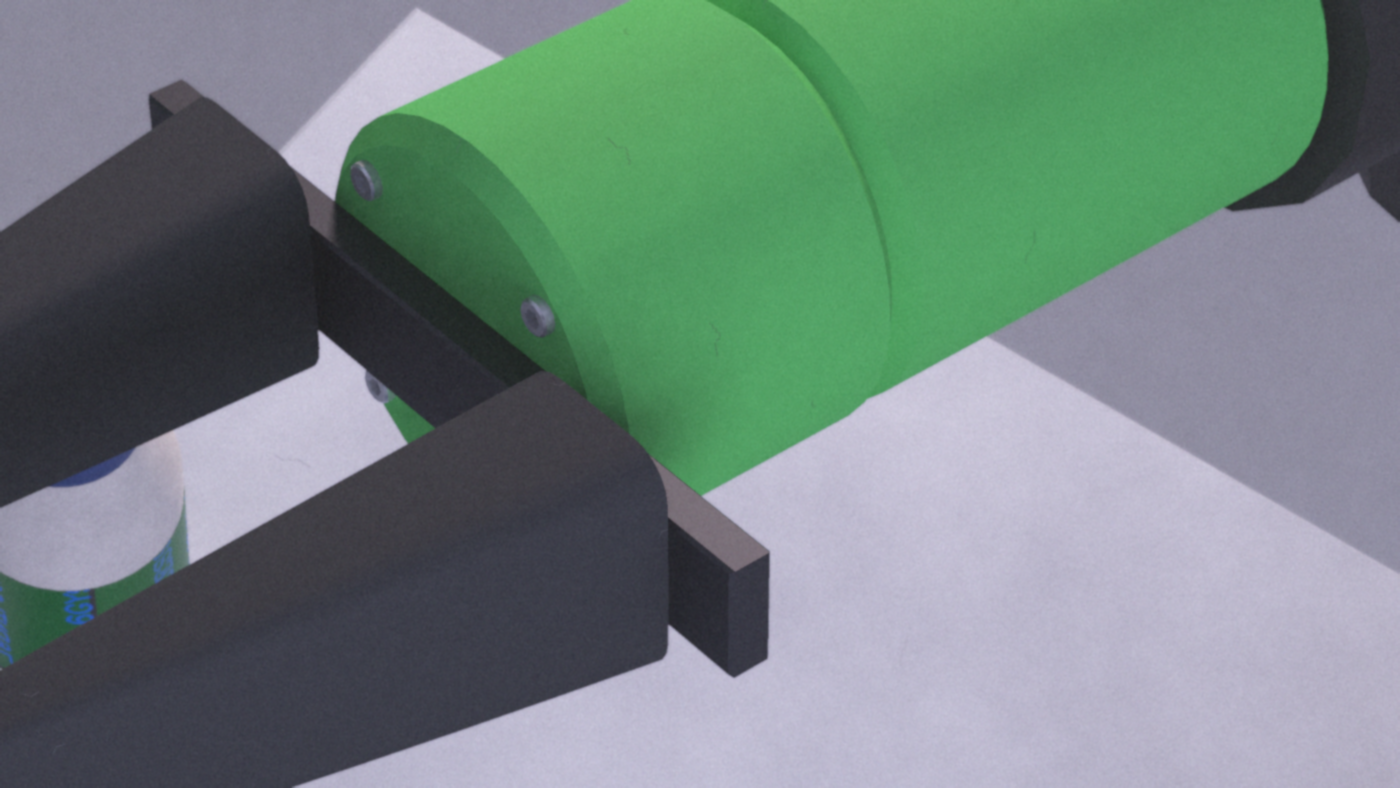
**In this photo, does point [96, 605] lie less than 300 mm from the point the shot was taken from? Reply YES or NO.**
NO.

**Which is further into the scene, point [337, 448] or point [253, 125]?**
Point [253, 125].

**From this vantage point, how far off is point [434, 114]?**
464 mm.

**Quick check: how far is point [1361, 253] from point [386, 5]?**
533 mm.

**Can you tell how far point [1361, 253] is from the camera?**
2048 mm.

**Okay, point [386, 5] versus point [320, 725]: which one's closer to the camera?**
Point [320, 725].

